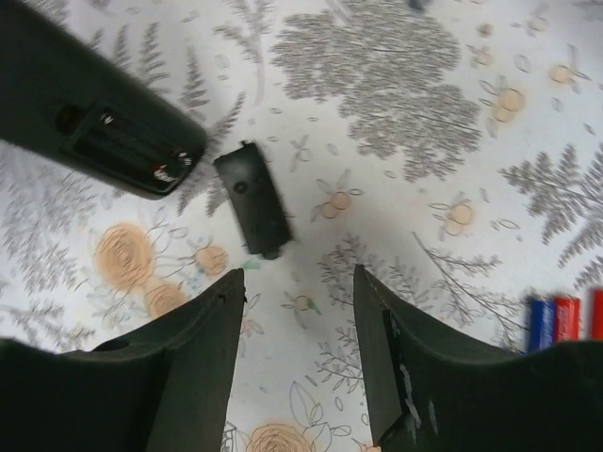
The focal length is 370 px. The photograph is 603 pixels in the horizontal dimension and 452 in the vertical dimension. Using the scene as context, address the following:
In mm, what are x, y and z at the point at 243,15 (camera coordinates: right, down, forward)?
(-33, -120, 205)

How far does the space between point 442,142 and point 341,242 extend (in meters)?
0.071

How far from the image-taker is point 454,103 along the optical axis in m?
0.183

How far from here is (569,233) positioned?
0.173m

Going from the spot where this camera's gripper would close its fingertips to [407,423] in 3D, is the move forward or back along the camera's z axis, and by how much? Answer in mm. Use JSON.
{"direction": "back", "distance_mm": 76}

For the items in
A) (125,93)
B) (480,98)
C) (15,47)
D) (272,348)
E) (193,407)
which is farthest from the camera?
(272,348)

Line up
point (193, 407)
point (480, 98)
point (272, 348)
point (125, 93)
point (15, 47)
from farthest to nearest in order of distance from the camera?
point (272, 348) → point (480, 98) → point (125, 93) → point (15, 47) → point (193, 407)

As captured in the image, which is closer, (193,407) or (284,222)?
(193,407)

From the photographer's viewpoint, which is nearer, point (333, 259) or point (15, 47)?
point (15, 47)

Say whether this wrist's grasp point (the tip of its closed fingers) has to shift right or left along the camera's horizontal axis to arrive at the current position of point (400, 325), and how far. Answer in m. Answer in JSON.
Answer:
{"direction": "right", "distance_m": 0.025}

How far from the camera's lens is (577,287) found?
173mm

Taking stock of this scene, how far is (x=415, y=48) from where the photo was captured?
186 millimetres

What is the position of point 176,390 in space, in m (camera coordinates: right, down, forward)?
(-0.024, 0.030, 0.070)

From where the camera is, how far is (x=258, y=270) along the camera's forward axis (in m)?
0.205

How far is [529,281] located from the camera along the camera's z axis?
177mm

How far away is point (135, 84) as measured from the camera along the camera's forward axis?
14.5 cm

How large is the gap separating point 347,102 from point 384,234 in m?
0.072

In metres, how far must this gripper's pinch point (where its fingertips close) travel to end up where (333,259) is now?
0.051

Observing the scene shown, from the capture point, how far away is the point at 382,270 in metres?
0.191

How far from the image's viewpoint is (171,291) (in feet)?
0.709

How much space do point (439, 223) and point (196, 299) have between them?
12.8 centimetres

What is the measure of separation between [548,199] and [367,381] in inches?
5.07

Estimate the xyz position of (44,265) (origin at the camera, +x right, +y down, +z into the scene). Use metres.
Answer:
(-0.165, 0.022, 0.234)

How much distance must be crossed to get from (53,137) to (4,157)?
5.91 inches

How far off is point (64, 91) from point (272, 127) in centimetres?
10.1

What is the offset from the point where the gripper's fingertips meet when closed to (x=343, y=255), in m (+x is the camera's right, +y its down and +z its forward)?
(0.023, -0.006, 0.046)

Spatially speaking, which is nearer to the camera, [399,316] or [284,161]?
[399,316]
